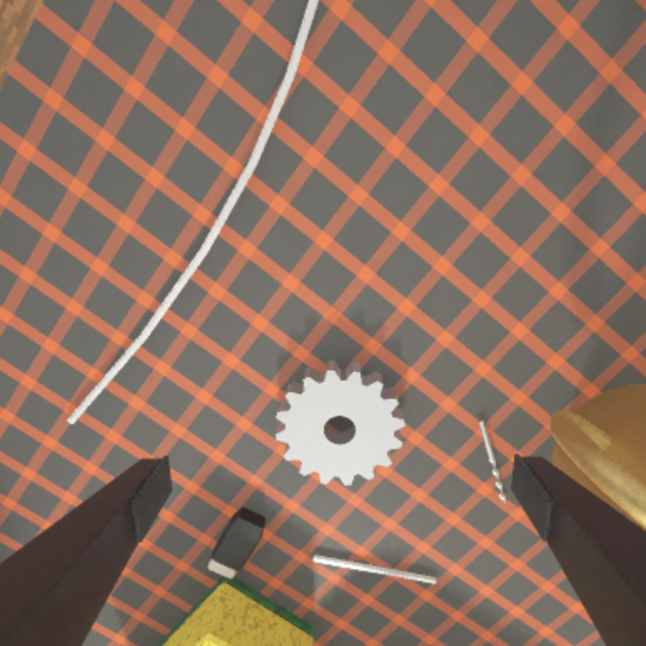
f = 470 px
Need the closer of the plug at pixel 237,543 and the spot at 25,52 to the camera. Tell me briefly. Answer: I'd say the spot at 25,52.
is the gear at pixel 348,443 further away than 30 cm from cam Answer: No.
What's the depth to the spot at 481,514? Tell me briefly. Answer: 24 cm, roughly.
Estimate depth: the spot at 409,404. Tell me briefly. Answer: It's roughly 22 cm from the lens.
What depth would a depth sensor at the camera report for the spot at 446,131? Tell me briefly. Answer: The depth is 19 cm.
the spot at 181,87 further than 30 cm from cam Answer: No.
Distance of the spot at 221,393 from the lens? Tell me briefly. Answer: 22 cm, roughly.
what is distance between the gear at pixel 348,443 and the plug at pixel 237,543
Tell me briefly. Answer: 8 cm or so.
